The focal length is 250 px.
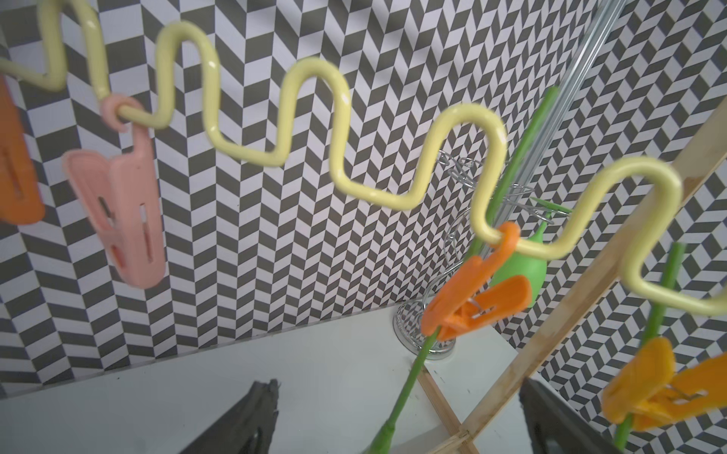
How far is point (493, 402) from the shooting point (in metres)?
0.34

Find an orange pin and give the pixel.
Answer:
[472,302]

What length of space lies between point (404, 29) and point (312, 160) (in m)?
0.19

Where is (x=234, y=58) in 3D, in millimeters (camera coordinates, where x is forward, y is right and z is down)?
(251, -148, -171)

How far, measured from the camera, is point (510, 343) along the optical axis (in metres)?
0.68

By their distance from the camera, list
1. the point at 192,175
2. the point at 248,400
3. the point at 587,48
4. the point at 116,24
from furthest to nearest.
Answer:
1. the point at 587,48
2. the point at 192,175
3. the point at 116,24
4. the point at 248,400

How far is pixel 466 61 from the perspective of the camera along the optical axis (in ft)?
1.26

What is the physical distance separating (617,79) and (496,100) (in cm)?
25.4

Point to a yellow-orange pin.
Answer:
[660,393]

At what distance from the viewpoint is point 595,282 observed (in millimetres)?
254

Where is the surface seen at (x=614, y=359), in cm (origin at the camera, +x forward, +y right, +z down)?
(51.4, 46.6, 21.9)

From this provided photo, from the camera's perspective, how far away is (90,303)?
0.29m

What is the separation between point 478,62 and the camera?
398 mm

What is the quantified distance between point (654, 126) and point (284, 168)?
637 mm

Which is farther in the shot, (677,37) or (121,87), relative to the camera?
(677,37)

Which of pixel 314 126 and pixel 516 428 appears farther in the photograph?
pixel 516 428

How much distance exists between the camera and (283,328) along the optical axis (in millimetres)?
471

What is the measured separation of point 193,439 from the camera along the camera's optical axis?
1.000 feet

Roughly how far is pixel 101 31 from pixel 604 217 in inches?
29.60
